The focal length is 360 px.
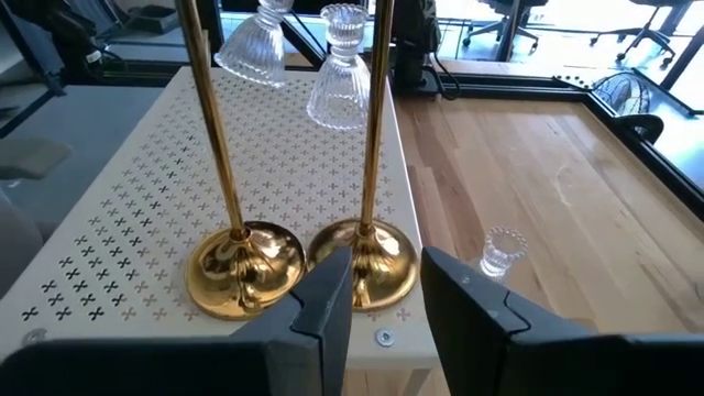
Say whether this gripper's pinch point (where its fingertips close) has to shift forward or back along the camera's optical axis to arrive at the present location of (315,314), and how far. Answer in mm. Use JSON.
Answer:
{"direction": "back", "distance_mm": 44}

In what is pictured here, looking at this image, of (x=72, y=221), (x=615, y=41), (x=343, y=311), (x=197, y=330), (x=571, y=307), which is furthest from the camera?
(x=615, y=41)

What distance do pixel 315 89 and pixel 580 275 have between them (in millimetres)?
365

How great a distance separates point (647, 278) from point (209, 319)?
0.48 metres

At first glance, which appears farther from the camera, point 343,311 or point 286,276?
point 286,276

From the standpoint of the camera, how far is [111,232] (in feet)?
0.74

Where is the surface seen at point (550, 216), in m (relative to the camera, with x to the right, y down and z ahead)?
(0.261, 0.022, 0.484)

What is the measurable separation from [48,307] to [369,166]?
0.18 meters

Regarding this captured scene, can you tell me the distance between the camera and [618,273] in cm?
41.9

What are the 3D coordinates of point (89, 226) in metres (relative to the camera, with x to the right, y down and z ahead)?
(-0.173, 0.017, 0.227)

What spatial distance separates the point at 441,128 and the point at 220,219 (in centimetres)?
47.8

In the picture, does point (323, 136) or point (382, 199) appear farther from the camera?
point (323, 136)

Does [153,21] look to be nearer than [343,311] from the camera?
No

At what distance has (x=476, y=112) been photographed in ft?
2.22

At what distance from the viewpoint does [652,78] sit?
9.807ft

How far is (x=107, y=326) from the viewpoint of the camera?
181 mm

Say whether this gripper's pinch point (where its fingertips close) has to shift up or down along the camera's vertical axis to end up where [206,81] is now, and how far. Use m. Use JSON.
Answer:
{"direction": "up", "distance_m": 0.062}

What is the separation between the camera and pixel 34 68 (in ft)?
7.47

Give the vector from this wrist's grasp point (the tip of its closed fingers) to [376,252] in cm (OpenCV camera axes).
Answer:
(0.0, 1.1, 9.3)

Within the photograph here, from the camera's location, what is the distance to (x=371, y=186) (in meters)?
0.17

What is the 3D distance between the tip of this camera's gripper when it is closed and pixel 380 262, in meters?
0.09

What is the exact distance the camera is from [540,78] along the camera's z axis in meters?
0.77

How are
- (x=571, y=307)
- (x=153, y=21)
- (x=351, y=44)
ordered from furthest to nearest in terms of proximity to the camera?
(x=153, y=21)
(x=571, y=307)
(x=351, y=44)

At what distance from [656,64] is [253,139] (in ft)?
13.59

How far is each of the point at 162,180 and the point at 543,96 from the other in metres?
0.73

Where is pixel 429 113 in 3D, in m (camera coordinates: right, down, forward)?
(0.131, -0.159, 0.662)

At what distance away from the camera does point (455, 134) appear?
0.62 metres
